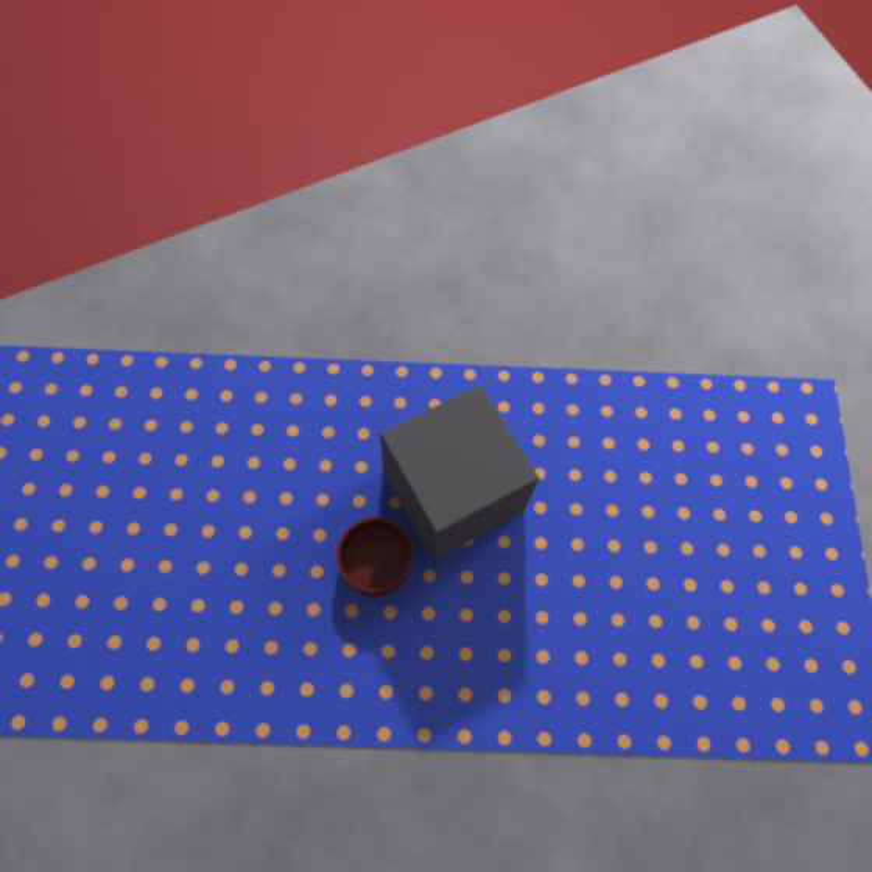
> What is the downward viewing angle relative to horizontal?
68°
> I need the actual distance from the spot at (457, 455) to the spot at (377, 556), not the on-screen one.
3 inches
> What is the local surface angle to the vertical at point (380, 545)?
90°
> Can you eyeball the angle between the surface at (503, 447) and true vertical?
90°
